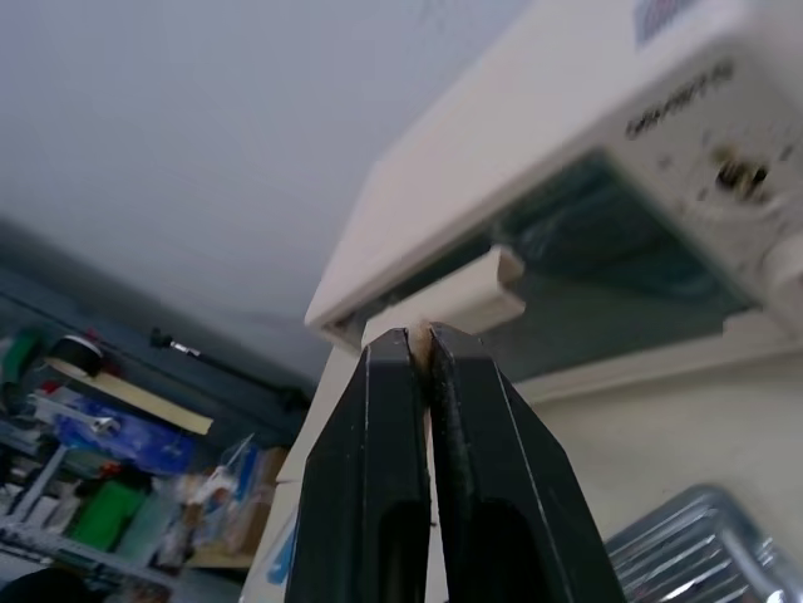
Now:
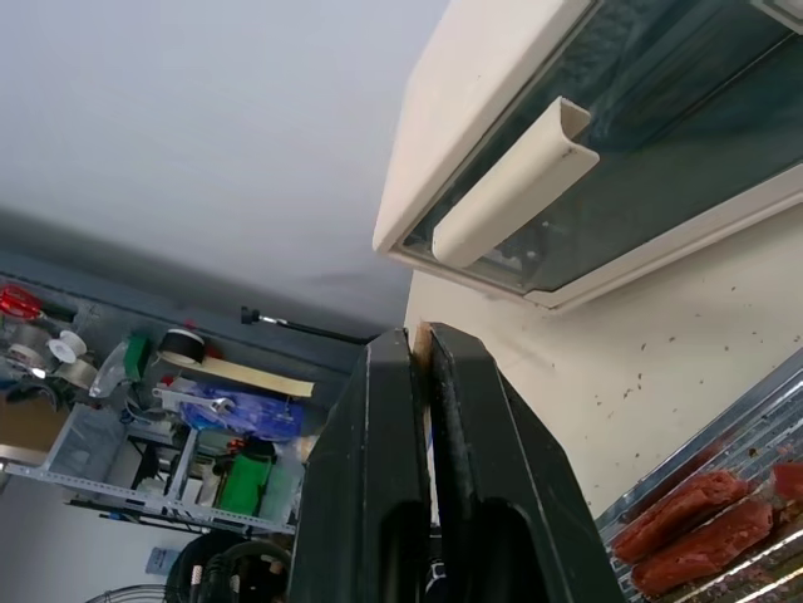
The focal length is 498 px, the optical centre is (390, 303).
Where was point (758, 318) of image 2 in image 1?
[632, 463]
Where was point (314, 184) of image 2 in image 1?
[259, 225]
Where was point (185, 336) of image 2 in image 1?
[82, 345]
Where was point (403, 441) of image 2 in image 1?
on the gripper
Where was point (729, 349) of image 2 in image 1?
[605, 486]
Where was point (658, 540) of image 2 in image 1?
out of view
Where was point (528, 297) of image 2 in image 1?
hidden
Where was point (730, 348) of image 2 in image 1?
[606, 485]
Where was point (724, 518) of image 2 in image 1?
out of view
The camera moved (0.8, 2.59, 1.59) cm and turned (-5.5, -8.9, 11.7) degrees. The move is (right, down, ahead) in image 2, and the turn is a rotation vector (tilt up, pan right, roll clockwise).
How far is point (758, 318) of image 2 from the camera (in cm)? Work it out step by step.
Match in image 1: (632, 463)
Lens distortion: small
With the camera's turn undone = (632, 463) rotated by (5.5, 8.9, -11.7) degrees = (755, 361)
Disparity in y = 361 - 318 = 43 px
Pixels from centre = 361 - 303 = 58 px
Depth = (focal length * move down - pixels from centre * move ahead) / disparity = (498 * 2.59 - 58 * 1.59) / 43 = (1289.82 - 92.22) / 43 = 1197.6 / 43 = 27.9 cm
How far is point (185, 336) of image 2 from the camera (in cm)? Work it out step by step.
Match in image 1: (82, 345)
Lens distortion: small
With the camera's turn undone = (82, 345) rotated by (5.5, 8.9, -11.7) degrees = (191, 345)
Disparity in y = 345 - 336 = 9 px, too small to triangulate
Depth: about 127.2 cm
